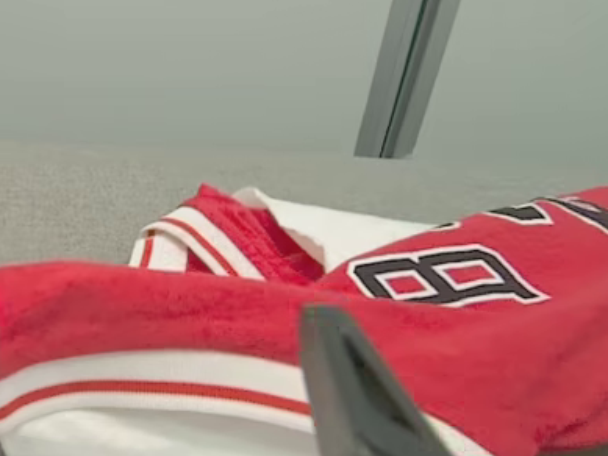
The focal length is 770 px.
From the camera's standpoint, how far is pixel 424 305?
260 millimetres

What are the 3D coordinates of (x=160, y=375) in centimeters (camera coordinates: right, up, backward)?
(-4.0, -4.2, -21.3)

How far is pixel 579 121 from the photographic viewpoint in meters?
0.88

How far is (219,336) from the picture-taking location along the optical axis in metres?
0.21

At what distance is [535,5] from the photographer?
799 mm

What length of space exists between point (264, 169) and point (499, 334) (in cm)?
22.3

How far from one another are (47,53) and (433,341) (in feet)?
1.86

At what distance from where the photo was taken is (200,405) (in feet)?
0.70

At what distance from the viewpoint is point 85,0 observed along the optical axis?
683 millimetres

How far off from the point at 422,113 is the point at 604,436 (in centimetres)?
60.7

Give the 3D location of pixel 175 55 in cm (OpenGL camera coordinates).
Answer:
(-12.2, 16.4, -72.9)

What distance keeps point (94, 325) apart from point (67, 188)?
196 mm

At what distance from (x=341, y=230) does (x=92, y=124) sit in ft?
1.56

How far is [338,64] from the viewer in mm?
775

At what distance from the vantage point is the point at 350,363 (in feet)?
0.31

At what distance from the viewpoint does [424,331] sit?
247 millimetres

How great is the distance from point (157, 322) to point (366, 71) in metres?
0.61

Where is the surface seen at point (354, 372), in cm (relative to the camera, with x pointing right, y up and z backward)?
(0.6, -1.7, -9.3)
